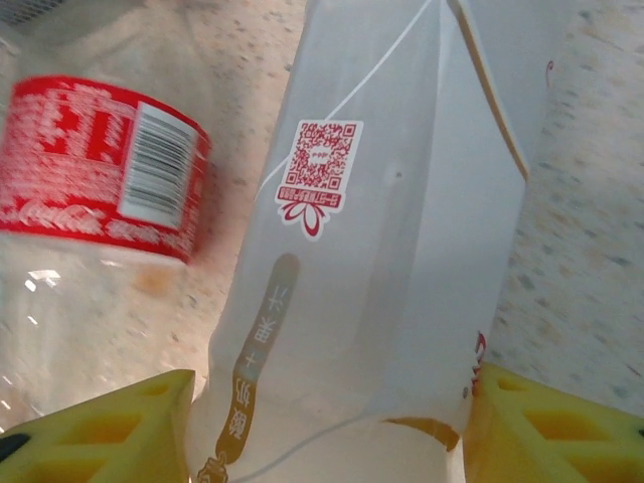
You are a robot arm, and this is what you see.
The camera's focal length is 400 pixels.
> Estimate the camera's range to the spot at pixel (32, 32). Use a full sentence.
Along the camera's viewing axis, the spot at pixel (32, 32) is 18.0 cm out.
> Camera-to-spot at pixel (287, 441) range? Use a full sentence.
The picture puts the spot at pixel (287, 441) at a depth of 7.2 cm.
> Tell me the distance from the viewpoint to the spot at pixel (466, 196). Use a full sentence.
In this image, the depth of the spot at pixel (466, 196) is roughly 7.9 cm.
